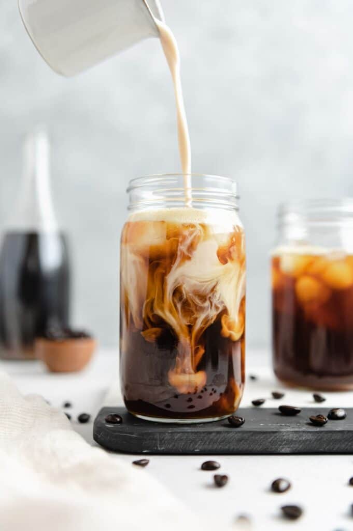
Compare the depth of the cream pouring stream and the small wooden bowl. Which is farther?
The small wooden bowl is further away.
what is distance of the jar rim at column 182, row 193 to the camera
Use cm.
About 57.5 cm.
Compute the depth of point column 78, row 348 in camera coordinates. Use cm.
Roughly 82.8 cm from the viewpoint.
Find which of point column 196, row 223 and point column 107, row 264 lies farther from the camera.
Looks like point column 107, row 264.
From where this photo was taken, how far away is the coffee foam layer at column 187, row 216? Use cm.
It's roughly 56.0 cm from the lens.
Tell me how far into the scene the glass jar lip at column 174, row 175 sits, measured from the camera. Use cm.
About 57.3 cm from the camera.
Tell me how far it is between the glass jar lip at column 174, row 175 and the small wooden bowl at column 65, row 353. Use cm.
About 30.4 cm apart.
Say the depth of point column 159, row 212. Use cm.
I'd say 56.6 cm.
